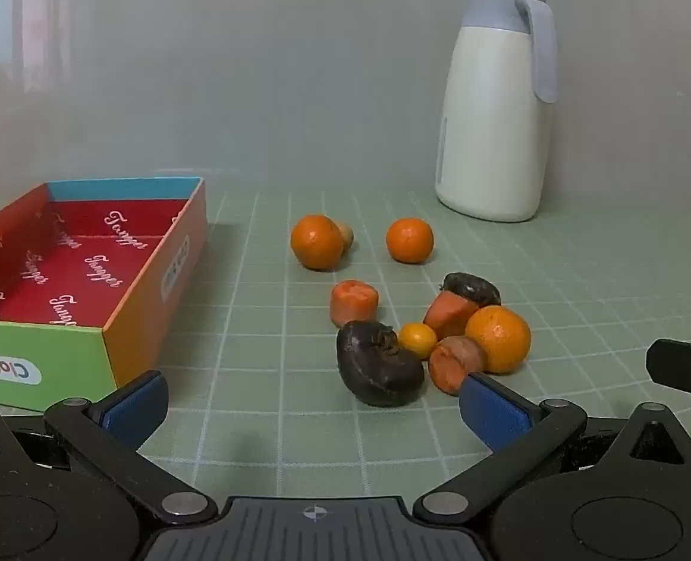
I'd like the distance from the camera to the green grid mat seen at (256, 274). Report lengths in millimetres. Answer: 334
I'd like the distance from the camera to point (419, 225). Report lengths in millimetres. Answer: 354
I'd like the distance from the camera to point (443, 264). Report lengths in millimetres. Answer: 369
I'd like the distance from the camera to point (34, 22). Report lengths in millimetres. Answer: 418
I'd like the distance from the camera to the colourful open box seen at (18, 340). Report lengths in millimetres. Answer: 156
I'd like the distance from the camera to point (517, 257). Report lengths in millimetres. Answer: 390
